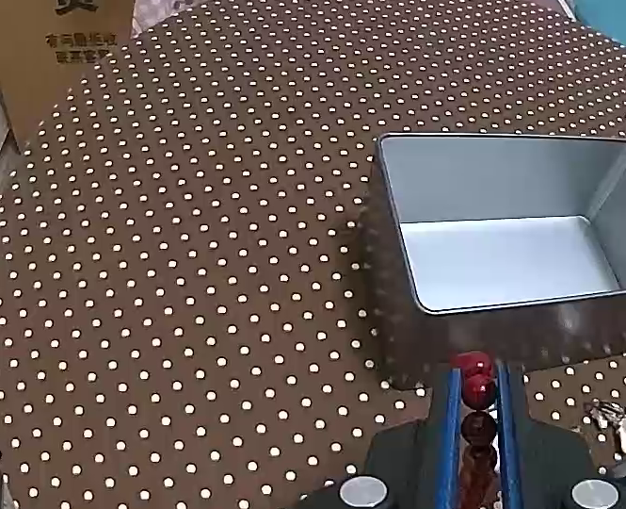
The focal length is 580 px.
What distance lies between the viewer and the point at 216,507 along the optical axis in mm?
225

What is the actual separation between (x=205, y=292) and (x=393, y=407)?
0.346 ft

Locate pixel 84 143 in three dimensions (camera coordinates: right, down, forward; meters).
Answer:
(-0.146, -0.065, 0.339)

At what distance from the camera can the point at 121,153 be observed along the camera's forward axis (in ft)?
1.100

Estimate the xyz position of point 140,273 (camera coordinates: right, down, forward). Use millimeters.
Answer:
(-89, 10, 288)

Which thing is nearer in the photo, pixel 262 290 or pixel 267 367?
pixel 267 367

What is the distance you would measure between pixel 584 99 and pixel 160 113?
311 mm

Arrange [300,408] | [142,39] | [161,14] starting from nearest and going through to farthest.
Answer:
[300,408] < [142,39] < [161,14]

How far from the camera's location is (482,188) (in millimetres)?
296

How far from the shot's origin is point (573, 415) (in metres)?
0.253

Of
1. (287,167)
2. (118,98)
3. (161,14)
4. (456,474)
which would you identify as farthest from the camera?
(161,14)

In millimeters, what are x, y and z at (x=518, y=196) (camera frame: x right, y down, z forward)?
(112, -32, 304)

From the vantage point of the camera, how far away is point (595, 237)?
0.317 m

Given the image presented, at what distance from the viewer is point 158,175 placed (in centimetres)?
32.8

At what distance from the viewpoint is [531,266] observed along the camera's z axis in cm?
30.2

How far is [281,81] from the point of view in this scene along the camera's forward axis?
384mm

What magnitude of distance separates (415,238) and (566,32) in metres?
0.296

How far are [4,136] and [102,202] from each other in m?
1.097

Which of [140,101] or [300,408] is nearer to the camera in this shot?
[300,408]

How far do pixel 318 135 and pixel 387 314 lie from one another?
14.6 cm

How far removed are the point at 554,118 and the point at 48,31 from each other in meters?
0.999

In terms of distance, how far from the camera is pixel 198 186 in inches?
12.77

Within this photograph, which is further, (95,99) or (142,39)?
(142,39)
